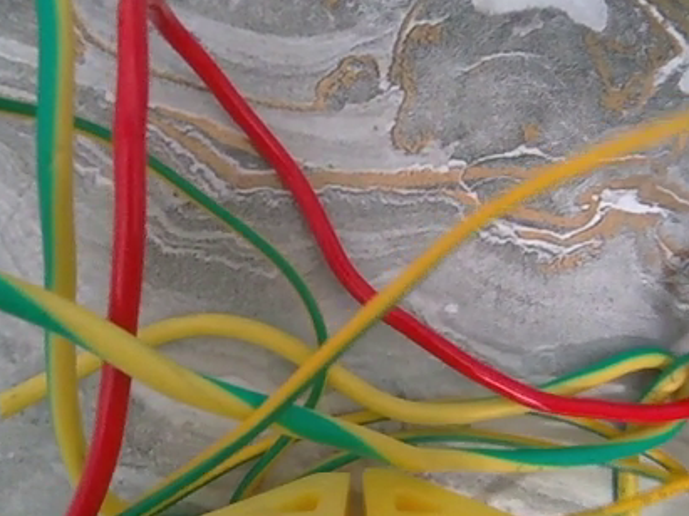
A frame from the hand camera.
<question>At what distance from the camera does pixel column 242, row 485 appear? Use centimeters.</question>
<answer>9.0 cm</answer>
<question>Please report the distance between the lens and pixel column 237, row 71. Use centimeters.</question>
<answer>8.9 cm</answer>
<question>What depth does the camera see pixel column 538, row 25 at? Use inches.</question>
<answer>3.8 in</answer>
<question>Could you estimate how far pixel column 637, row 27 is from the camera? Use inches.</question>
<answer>3.9 in</answer>
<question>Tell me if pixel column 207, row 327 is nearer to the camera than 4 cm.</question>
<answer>No</answer>
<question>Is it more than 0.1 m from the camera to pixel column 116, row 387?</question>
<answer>No</answer>
